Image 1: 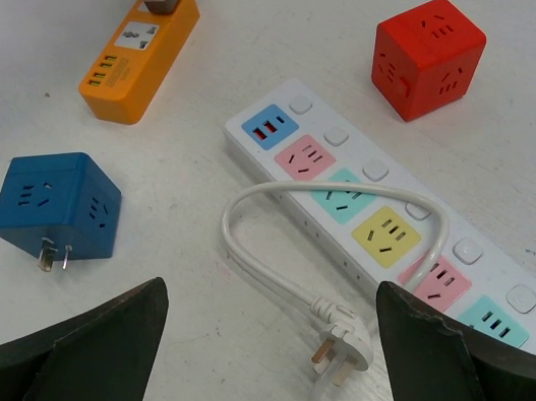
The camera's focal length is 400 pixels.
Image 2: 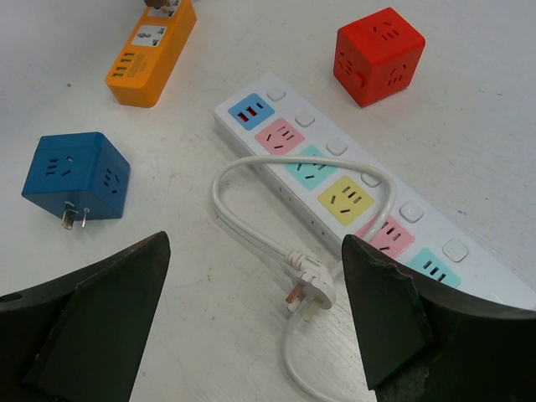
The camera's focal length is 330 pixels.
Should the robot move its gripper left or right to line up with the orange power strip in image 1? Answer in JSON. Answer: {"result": "left"}
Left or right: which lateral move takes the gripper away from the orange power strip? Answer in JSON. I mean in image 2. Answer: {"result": "right"}
